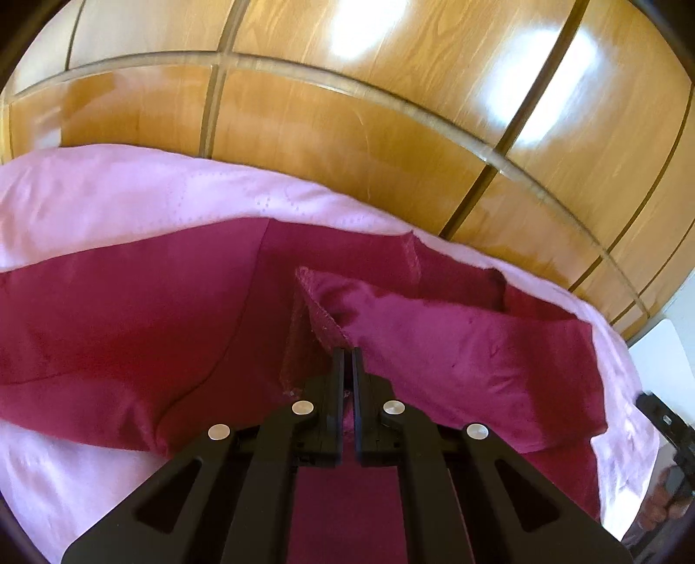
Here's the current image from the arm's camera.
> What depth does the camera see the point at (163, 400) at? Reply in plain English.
The image puts the point at (163, 400) at a depth of 101mm.
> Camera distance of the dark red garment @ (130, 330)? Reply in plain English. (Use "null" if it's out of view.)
In camera coordinates, the dark red garment @ (130, 330) has a depth of 114mm.
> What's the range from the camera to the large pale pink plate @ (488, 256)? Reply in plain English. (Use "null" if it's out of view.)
null
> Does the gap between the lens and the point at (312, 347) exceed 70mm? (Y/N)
Y
